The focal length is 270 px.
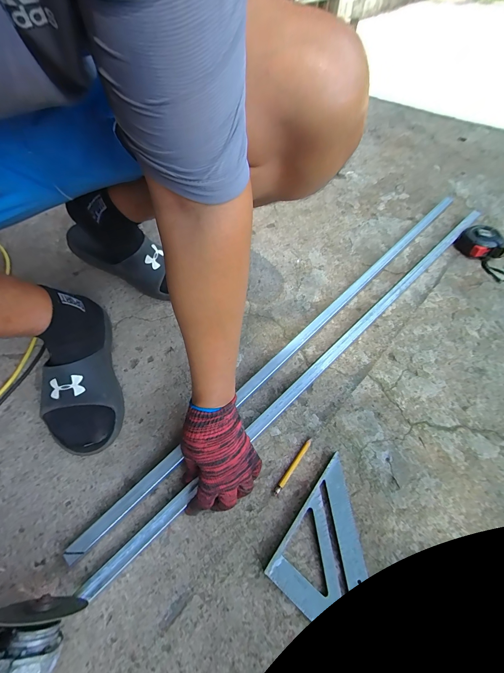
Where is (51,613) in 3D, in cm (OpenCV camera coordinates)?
(-20.8, 28.8, 28.1)

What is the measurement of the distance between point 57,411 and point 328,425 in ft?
1.398

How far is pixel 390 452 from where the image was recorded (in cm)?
42.0

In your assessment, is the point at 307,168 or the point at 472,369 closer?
the point at 307,168

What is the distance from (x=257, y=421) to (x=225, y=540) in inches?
6.28

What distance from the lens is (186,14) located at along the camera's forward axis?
14.0 centimetres

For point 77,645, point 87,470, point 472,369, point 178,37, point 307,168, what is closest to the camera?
point 178,37

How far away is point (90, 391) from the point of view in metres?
0.411

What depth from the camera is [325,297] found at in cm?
57.5

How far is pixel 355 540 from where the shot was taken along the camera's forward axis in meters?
0.354

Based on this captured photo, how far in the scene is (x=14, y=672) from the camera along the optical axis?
0.795 ft

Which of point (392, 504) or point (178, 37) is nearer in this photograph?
point (178, 37)

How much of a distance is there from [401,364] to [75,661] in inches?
23.70

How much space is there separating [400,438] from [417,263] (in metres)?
0.398

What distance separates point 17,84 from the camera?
6.64 inches

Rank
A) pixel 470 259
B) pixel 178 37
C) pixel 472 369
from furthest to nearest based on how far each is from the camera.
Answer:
pixel 470 259
pixel 472 369
pixel 178 37

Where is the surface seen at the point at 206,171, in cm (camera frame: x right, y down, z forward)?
(-3.3, -11.8, 19.4)

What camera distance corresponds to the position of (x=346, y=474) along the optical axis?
1.328ft

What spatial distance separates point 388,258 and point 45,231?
0.833 meters

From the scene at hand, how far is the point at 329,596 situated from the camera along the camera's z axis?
0.329 metres

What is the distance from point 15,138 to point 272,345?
0.436 metres

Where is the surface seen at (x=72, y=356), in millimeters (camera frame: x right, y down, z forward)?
(-274, 31, 414)

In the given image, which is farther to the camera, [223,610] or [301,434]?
[301,434]
